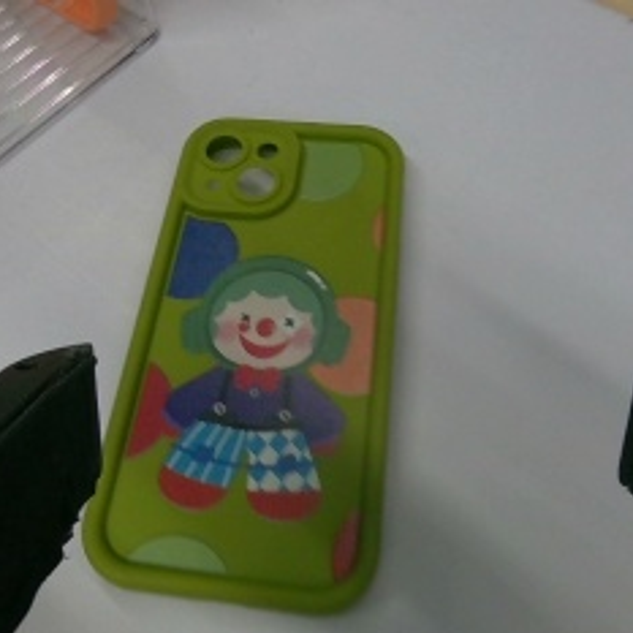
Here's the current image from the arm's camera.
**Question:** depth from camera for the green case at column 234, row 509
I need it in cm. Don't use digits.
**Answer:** fifteen centimetres

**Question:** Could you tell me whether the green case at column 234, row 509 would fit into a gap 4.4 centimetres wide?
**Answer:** no

